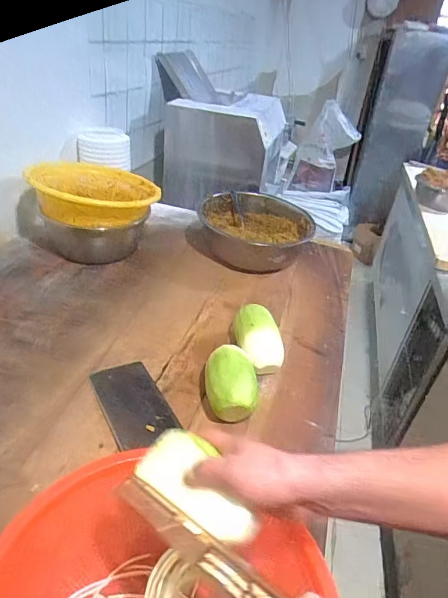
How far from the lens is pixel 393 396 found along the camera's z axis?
1763mm

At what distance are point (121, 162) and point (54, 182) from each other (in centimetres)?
30.6

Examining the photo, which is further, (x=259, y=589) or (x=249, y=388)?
(x=249, y=388)

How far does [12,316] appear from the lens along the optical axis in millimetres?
879

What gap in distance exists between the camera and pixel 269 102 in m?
1.889

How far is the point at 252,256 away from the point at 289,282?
114 millimetres

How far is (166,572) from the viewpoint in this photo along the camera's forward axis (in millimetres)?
399

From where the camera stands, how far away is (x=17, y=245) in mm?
1136

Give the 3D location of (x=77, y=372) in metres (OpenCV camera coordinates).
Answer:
(-0.259, 0.130, 0.752)

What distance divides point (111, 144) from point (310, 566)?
4.474ft

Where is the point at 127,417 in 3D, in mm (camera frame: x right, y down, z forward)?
(-152, 187, 673)

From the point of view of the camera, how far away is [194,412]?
27.83 inches

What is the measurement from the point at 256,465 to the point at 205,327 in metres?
0.540

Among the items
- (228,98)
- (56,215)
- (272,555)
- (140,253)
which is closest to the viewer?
(272,555)

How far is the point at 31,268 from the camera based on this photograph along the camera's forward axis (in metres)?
1.049

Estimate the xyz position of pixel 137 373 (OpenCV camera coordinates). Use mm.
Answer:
(-154, 132, 757)

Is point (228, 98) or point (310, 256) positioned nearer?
point (310, 256)

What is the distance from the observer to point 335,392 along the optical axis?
0.783 meters

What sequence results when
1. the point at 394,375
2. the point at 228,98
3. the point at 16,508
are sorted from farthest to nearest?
the point at 228,98, the point at 394,375, the point at 16,508

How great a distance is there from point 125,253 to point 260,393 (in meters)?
0.548

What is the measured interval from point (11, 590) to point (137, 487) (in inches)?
6.21

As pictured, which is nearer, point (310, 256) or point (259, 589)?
point (259, 589)

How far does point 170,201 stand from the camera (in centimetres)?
162.8
